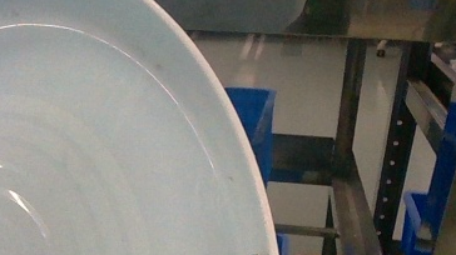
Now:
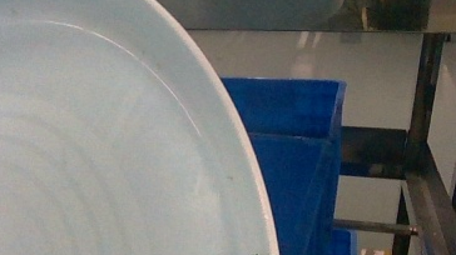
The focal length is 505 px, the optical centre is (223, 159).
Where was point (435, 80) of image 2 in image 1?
[359, 90]
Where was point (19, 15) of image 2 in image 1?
moved
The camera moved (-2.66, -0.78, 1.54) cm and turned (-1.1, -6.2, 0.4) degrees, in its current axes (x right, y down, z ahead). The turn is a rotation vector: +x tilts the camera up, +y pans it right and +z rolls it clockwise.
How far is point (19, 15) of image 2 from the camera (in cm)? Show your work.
Match in image 1: it moved, so can't triangulate
Depth by eye ~ 13.2 cm
